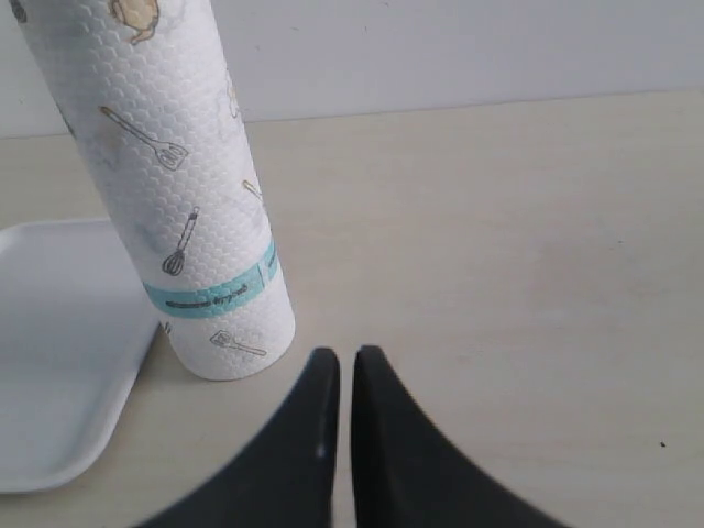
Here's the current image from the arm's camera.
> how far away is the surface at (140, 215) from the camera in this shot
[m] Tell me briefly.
Somewhere near 0.268 m.
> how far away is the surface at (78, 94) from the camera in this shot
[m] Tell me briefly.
Somewhere near 0.232 m.
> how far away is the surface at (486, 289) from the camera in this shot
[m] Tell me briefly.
Somewhere near 0.390 m.
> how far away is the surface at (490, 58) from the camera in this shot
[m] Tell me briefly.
Somewhere near 0.625 m.
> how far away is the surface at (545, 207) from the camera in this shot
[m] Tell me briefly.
Somewhere near 0.468 m.
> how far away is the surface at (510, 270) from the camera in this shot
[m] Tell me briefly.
Somewhere near 0.404 m.
